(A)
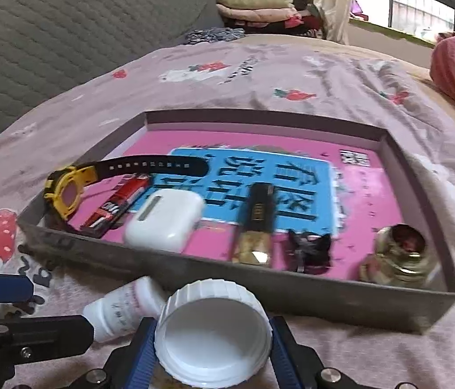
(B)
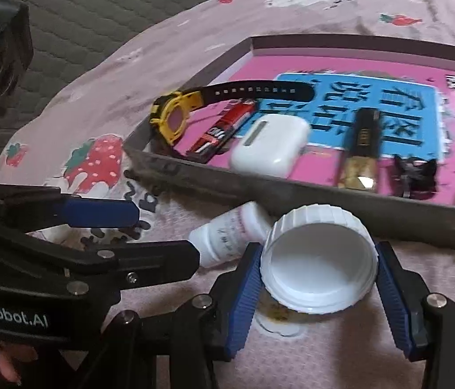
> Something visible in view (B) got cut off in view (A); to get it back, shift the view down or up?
down
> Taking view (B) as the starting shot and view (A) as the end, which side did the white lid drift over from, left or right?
right
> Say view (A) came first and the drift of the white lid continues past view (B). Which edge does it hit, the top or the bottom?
the top
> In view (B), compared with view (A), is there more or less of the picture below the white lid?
more
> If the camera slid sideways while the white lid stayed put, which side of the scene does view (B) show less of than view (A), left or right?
right
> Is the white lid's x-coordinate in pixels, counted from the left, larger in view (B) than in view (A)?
yes
